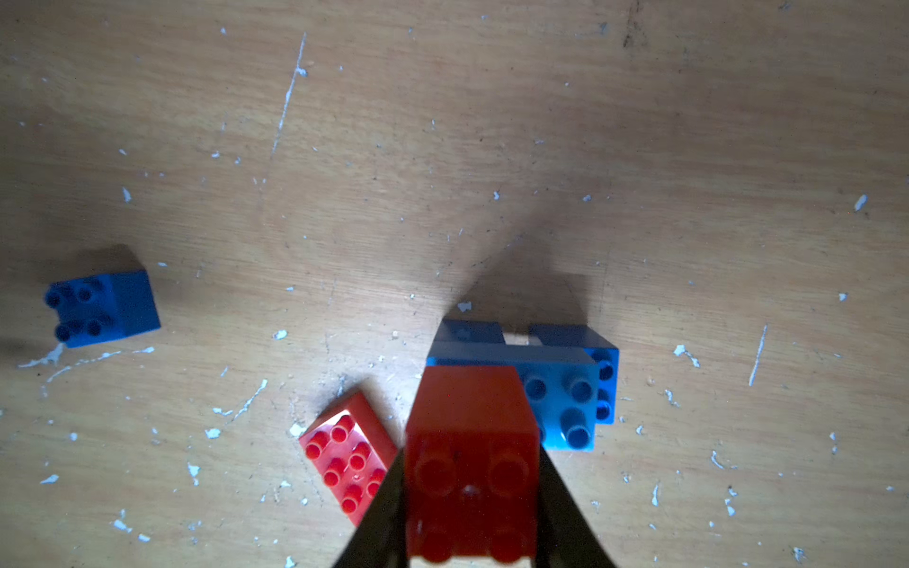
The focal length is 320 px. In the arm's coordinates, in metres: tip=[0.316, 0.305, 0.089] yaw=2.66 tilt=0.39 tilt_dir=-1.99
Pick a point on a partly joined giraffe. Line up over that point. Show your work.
Partly joined giraffe: pixel (560, 394)
Spot straight below the gripper: (462, 463)
Offset right in the image ~ 0.035 m
Offset up in the image ~ 0.011 m
Image right, in the arm's axes = (cos(yaw), sin(yaw)) = (cos(2.66), sin(2.66)) = (-0.886, 0.463)
Image up, in the arm's axes = (-sin(yaw), cos(yaw)) = (-0.463, -0.886)
Move = offset right * image right + offset up * image up = 0.035 * (-0.886, 0.463) + 0.011 * (-0.463, -0.886) = (-0.036, 0.006) m
Target = tip + move = (0.316, 0.305) + (-0.036, 0.006) = (0.280, 0.311) m
Length of the move = sqrt((-0.036)**2 + 0.006**2) = 0.036 m
Lined up already (within 0.02 m)? 0.036 >= 0.02, so no
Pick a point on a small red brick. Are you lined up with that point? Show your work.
Small red brick: pixel (470, 432)
Spot straight below the gripper: (462, 463)
Offset right in the image ~ 0.002 m
Offset up in the image ~ 0.022 m
Image right, in the arm's axes = (cos(yaw), sin(yaw)) = (cos(2.66), sin(2.66)) = (-0.886, 0.463)
Image up, in the arm's axes = (-sin(yaw), cos(yaw)) = (-0.463, -0.886)
Move = offset right * image right + offset up * image up = 0.002 * (-0.886, 0.463) + 0.022 * (-0.463, -0.886) = (-0.012, -0.019) m
Target = tip + move = (0.316, 0.305) + (-0.012, -0.019) = (0.304, 0.286) m
Length of the move = sqrt((-0.012)**2 + (-0.019)**2) = 0.022 m
Lined up (within 0.02 m)? 0.022 >= 0.02, so no
